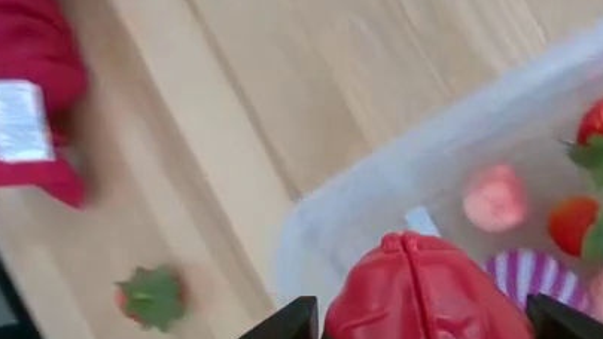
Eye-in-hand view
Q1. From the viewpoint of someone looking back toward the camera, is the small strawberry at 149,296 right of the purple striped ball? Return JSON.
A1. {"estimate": "yes"}

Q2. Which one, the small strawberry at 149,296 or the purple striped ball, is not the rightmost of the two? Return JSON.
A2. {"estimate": "the small strawberry"}

